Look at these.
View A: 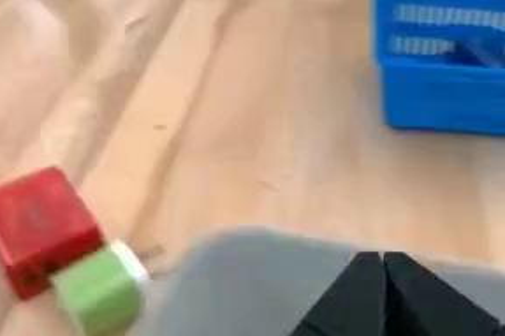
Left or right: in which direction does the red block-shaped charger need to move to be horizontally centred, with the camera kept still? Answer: right
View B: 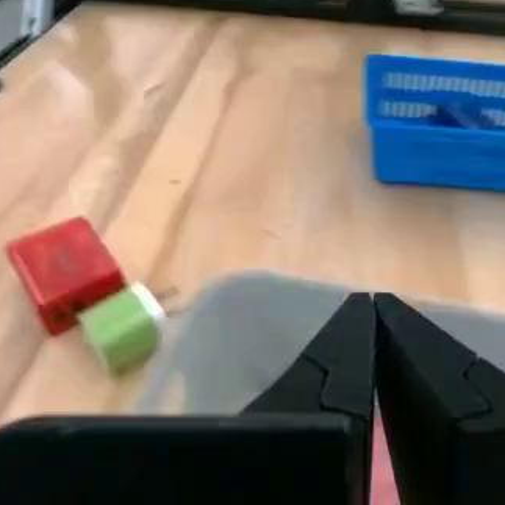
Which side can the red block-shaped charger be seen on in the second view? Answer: left
